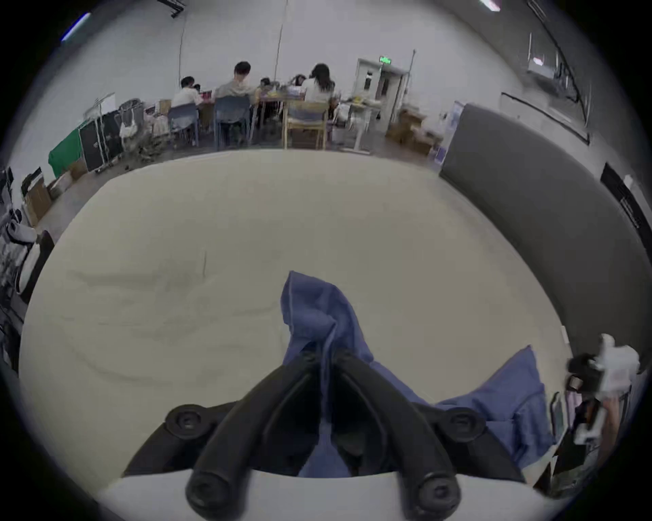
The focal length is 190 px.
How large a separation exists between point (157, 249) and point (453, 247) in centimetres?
73.7

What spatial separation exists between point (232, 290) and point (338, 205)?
0.350 m

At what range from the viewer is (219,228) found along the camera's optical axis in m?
0.382

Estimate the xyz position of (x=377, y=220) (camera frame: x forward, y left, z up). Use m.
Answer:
(0.484, -0.132, 0.106)

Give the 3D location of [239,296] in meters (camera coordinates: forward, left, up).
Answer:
(0.284, 0.137, -0.055)

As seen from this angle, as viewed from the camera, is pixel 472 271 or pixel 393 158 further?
pixel 393 158

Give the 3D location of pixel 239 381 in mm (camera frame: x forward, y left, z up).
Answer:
(200, 112, -153)

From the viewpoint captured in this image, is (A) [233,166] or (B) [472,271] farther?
(A) [233,166]

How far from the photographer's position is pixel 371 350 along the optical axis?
257 millimetres

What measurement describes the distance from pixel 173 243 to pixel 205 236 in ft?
0.259

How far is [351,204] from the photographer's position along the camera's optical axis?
0.524 metres

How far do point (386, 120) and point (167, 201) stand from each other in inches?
258.69

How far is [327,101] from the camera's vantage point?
5.978ft

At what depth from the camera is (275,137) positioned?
9.548ft

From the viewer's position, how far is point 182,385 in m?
0.173

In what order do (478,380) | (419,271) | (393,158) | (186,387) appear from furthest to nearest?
(393,158)
(419,271)
(478,380)
(186,387)

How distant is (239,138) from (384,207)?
10.123 feet

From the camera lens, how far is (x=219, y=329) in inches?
9.50

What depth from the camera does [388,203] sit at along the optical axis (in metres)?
0.565

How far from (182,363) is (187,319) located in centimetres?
7.0

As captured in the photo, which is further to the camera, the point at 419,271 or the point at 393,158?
the point at 393,158

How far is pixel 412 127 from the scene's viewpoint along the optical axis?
395.5 cm

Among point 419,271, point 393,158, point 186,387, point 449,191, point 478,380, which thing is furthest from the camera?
point 393,158
